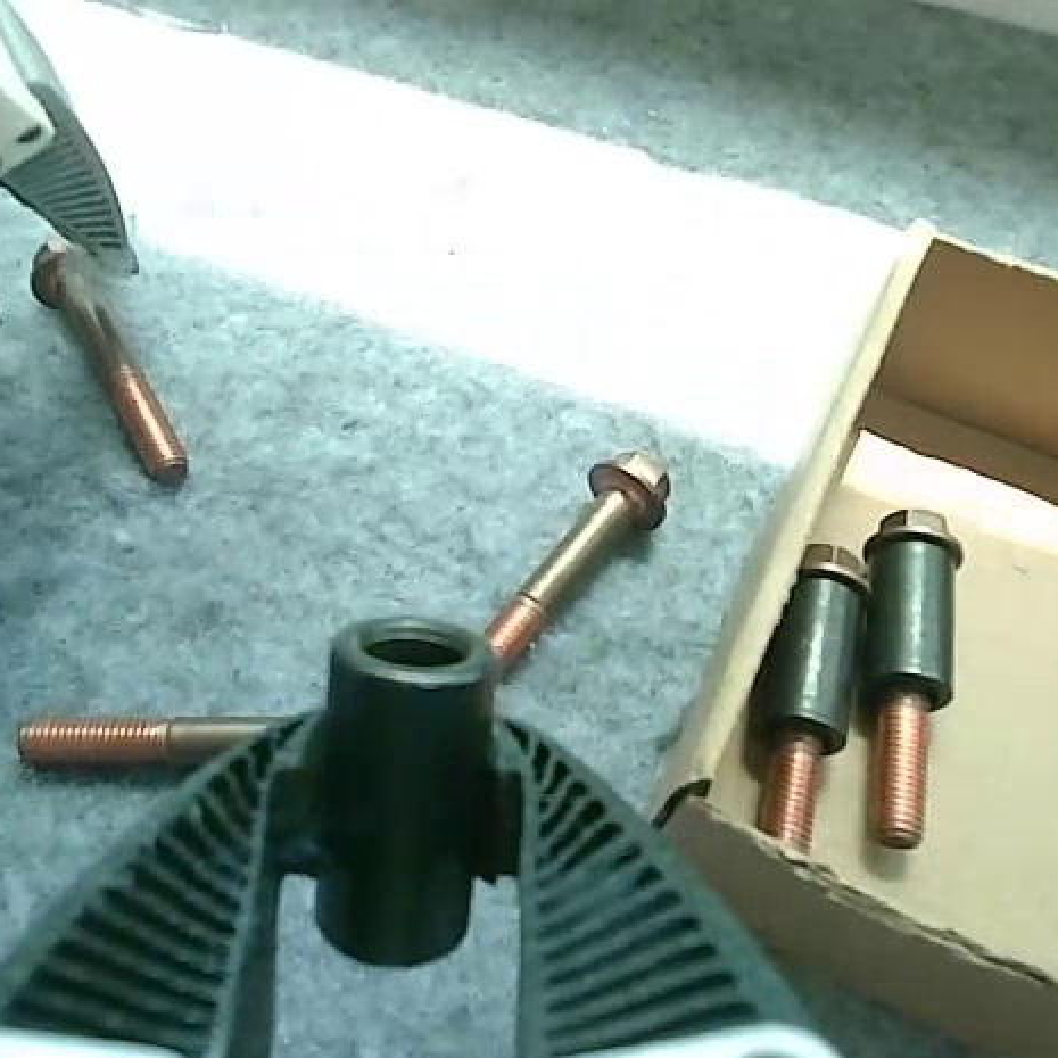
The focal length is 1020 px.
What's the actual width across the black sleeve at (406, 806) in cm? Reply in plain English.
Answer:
Around 2.2 cm, I'd say.
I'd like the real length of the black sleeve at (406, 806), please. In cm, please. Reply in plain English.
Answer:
Estimated 4.0 cm.
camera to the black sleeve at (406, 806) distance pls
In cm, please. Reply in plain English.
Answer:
Close to 11.4 cm.
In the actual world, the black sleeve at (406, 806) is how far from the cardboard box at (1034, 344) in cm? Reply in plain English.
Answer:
I'd say 20.6 cm.
